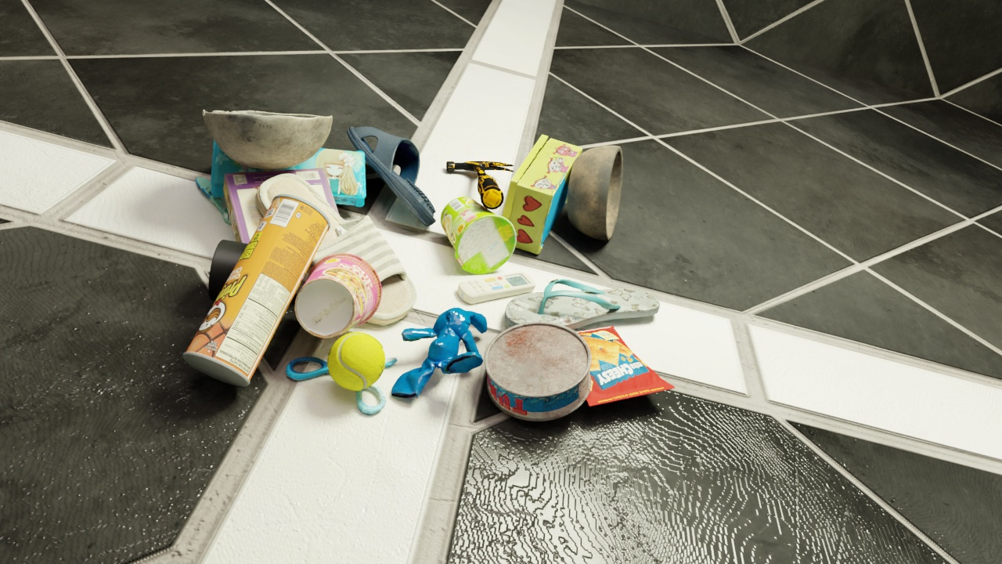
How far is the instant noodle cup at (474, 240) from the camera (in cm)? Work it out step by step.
Edge pixels: (471, 198), (471, 274)
Real size ≈ 11.7 cm
Apparent size = 274 − 198 = 76 px
Focal length ≈ 720 px
Distance from the camera = focal length × real size / apparent size = 720 × 11.7 / 76 = 110.8 cm
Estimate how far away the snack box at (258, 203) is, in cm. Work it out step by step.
Edge pixels: (227, 209), (335, 202)
Real size ≈ 15.3 cm
Apparent size = √((335 − 227)² + (209 − 202)²) = 108 px
Distance from the camera = focal length × real size / apparent size = 720 × 15.3 / 108 = 102.0 cm
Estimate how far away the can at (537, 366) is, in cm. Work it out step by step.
Edge pixels: (483, 364), (590, 364)
Real size ≈ 13.2 cm
Apparent size = 590 − 483 = 107 px
Distance from the camera = focal length × real size / apparent size = 720 × 13.2 / 107 = 88.8 cm
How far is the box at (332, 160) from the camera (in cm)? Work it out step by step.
Edge pixels: (210, 173), (366, 181)
Real size ≈ 24.7 cm
Apparent size = √((366 − 210)² + (181 − 173)²) = 156 px
Distance from the camera = focal length × real size / apparent size = 720 × 24.7 / 156 = 114.0 cm
